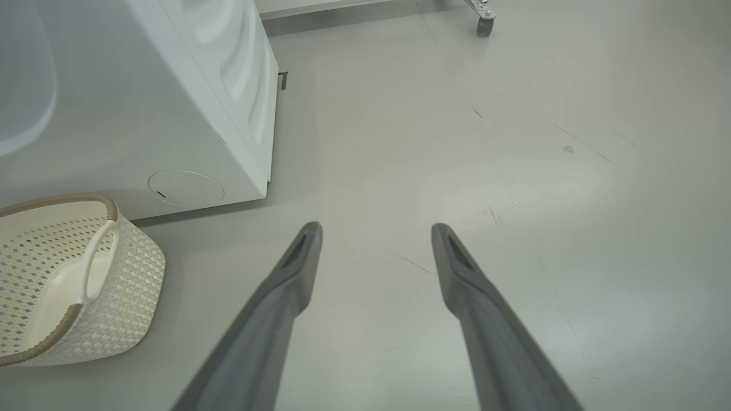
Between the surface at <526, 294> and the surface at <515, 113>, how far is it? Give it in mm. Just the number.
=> 385
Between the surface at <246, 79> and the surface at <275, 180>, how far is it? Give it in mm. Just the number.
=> 182
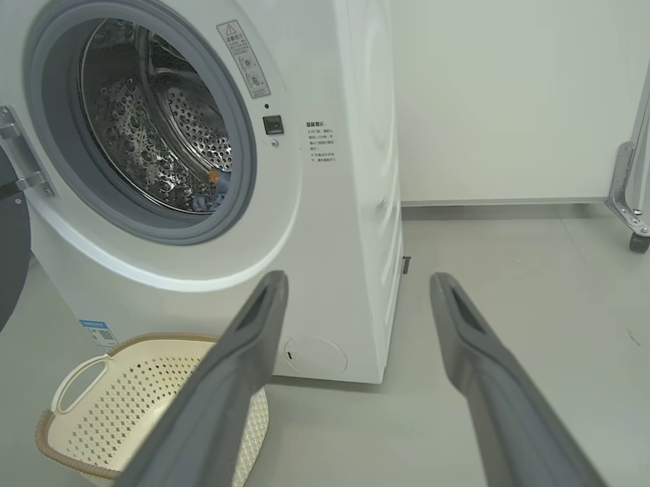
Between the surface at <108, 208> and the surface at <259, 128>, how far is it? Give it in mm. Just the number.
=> 278
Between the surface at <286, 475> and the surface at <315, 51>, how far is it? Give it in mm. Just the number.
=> 543
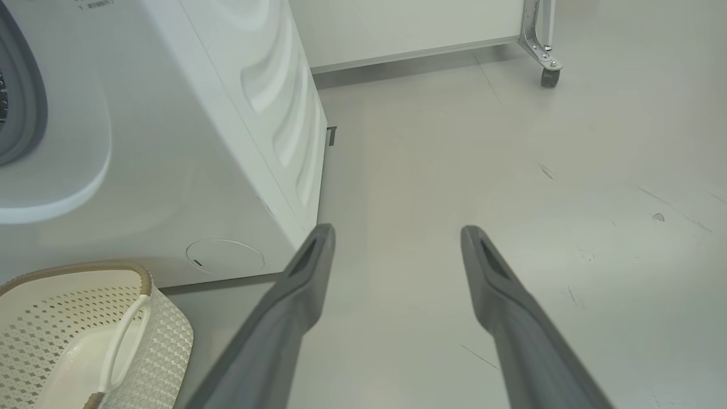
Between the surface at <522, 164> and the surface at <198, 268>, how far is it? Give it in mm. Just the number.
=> 595
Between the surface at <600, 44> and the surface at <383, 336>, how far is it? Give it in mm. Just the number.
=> 1011
